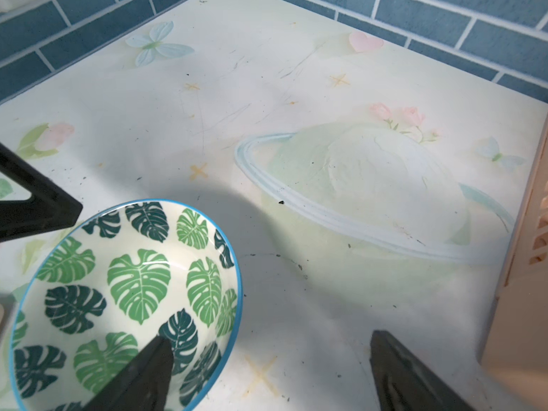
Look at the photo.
**Is the gripper currently to the right of the leaf bowl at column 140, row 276, so that it must move left?**
Yes

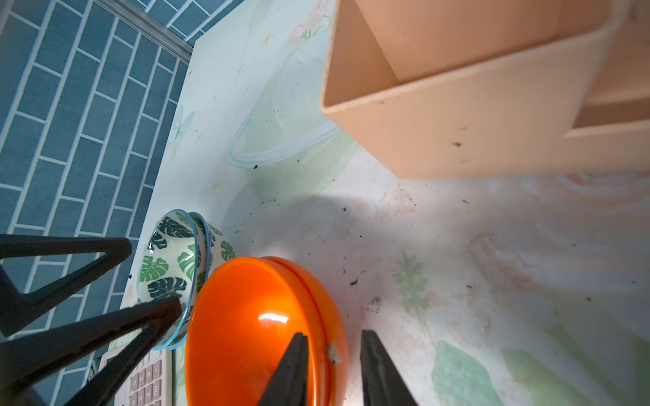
**Is the gripper currently to the right of the orange bowl at column 226, row 364, so that it must move left?**
Yes

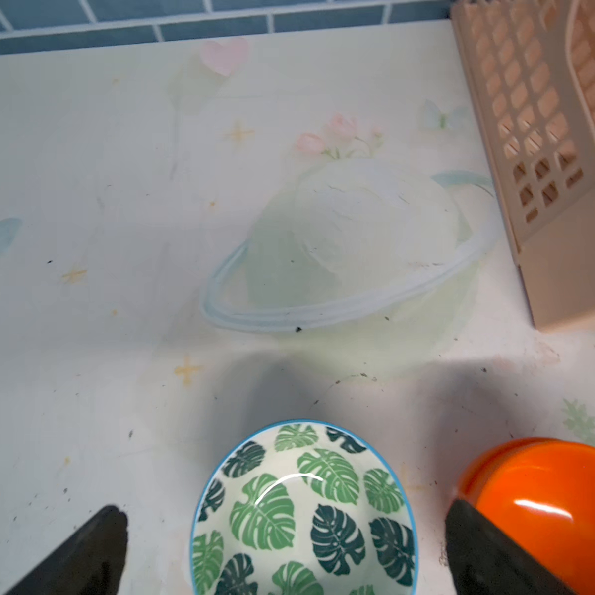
**Is the gripper currently to the right of the leaf bowl at column 302, row 525, so that it must move left?**
No

